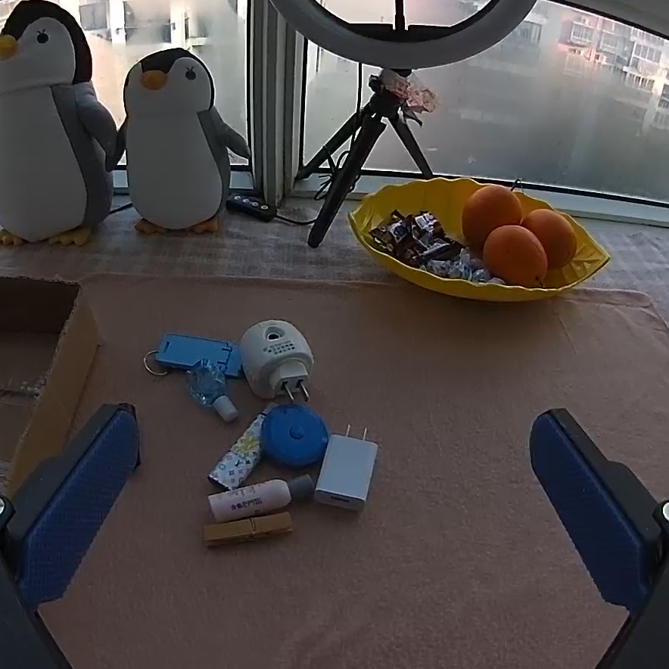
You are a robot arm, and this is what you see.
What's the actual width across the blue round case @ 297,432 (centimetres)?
approx. 4.8 centimetres
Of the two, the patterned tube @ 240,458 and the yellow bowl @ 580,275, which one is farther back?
the yellow bowl
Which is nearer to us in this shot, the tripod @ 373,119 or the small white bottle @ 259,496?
the small white bottle
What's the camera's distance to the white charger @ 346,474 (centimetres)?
approx. 29.1 centimetres
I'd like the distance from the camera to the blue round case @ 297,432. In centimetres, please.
approx. 31.8 centimetres
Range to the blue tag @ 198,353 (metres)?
approx. 0.384 metres
